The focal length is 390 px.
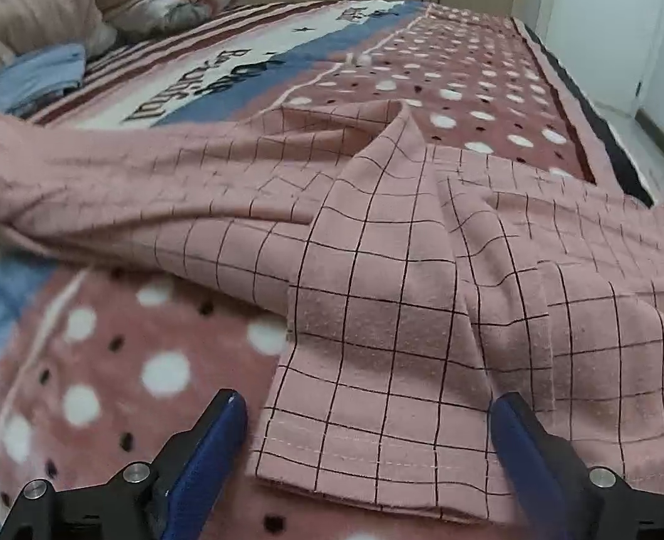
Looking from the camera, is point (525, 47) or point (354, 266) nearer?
point (354, 266)

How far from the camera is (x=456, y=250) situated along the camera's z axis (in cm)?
13.2

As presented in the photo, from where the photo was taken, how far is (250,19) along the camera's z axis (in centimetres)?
83.9

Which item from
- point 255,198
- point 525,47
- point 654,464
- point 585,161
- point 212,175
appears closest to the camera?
point 654,464

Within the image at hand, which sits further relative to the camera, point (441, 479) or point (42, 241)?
point (42, 241)

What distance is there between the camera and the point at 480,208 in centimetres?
14.0

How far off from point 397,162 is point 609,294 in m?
0.10

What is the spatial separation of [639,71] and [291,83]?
2767mm

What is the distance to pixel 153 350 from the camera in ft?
0.45

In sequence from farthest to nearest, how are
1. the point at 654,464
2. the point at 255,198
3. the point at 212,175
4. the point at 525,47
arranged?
1. the point at 525,47
2. the point at 212,175
3. the point at 255,198
4. the point at 654,464

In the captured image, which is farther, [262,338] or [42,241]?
[42,241]

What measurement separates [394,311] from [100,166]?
22.9 cm

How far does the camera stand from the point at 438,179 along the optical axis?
0.16m

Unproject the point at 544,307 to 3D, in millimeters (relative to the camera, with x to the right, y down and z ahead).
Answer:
(65, 11, 106)

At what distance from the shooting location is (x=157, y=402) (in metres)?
0.12

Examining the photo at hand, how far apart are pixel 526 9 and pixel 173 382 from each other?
270.3 centimetres

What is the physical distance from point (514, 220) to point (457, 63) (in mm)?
356

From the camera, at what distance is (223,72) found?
0.43 m

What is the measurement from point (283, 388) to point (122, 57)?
92.7 centimetres

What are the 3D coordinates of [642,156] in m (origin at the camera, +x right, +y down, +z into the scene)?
(1.655, -0.660, 1.522)

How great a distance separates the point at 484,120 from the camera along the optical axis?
269 mm

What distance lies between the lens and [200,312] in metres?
0.15

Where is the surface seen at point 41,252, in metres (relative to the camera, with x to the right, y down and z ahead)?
(-0.164, -0.013, 0.172)
